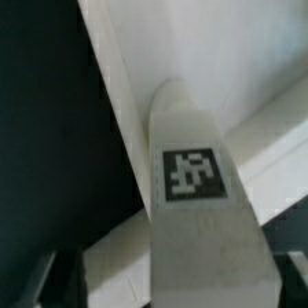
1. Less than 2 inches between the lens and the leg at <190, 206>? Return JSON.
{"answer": false}
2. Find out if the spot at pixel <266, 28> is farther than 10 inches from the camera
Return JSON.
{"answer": false}
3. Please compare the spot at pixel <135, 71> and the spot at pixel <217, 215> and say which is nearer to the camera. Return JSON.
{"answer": "spot at pixel <217, 215>"}
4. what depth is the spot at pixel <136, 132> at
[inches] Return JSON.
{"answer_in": 4.6}
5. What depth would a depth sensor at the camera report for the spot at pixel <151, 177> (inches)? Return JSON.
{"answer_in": 3.2}
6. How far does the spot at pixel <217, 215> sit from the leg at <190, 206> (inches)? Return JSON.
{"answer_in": 0.3}
